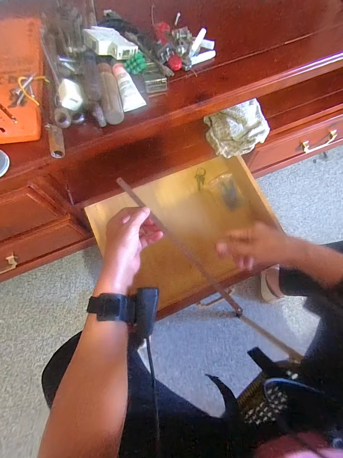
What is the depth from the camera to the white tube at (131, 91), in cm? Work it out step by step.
Edge pixels: (121, 63), (134, 110)
Actual size across the line of sight ~ 8.2 cm
Size in pixels = sqrt((134 - 121)**2 + (110 - 63)**2) = 49 px
Focal length ~ 230 px
Depth = focal length * actual size / size in pixels = 230 * 8.2 / 49 = 38.5 cm
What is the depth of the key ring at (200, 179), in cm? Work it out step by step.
Edge pixels: (201, 167), (198, 190)
Actual size across the line of sight ~ 7.2 cm
Size in pixels = sqrt((201 - 198)**2 + (190 - 167)**2) = 23 px
Depth = focal length * actual size / size in pixels = 230 * 7.2 / 23 = 72.0 cm
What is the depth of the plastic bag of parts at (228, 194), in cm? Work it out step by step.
Edge pixels: (218, 176), (234, 210)
Actual size across the line of sight ~ 11.2 cm
Size in pixels = sqrt((234 - 218)**2 + (210 - 176)**2) = 38 px
Depth = focal length * actual size / size in pixels = 230 * 11.2 / 38 = 67.8 cm
